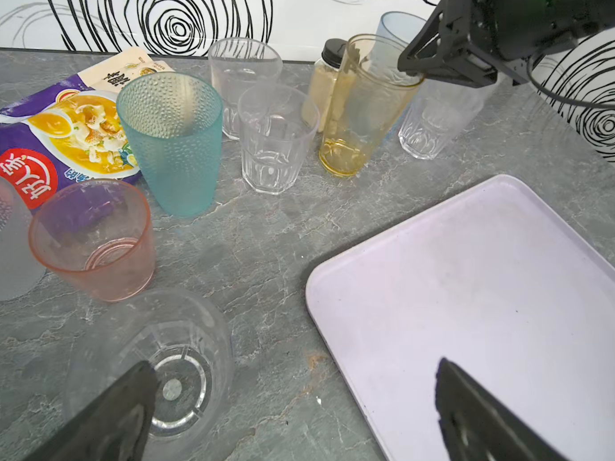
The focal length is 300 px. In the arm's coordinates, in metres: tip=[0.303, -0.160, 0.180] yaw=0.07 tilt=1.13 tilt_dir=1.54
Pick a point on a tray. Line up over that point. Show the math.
Tray: at (482, 285)
Spot straight below the gripper: (247, 419)
Error right in the picture ≈ 0.252 m
Error up in the picture ≈ 0.117 m
Picture right, in the arm's axes = (cos(yaw), sin(yaw)) = (cos(0.07), sin(0.07)) = (0.998, 0.070)
Picture up, in the arm's axes = (-sin(yaw), cos(yaw)) = (-0.070, 0.998)
Move = error right × picture right + error up × picture up = 0.252 × (0.998, 0.070) + 0.117 × (-0.070, 0.998) = (0.243, 0.134) m
Target = tip + move = (0.303, -0.160) + (0.243, 0.134) = (0.546, -0.026) m
Distance to move = √(0.243² + 0.134²) = 0.277 m
Lined up to begin with (within 0.02 m)? 0.277 ≥ 0.02, so no
